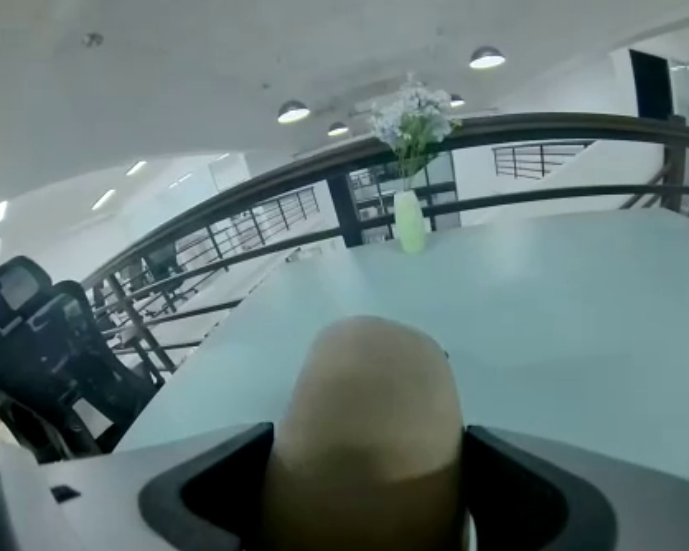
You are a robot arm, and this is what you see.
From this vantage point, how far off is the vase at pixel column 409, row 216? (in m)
approx. 0.498m

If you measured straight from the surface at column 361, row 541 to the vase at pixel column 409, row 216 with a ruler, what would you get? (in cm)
approx. 50.4cm

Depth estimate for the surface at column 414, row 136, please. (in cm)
approx. 40.8cm

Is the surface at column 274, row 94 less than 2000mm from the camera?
no

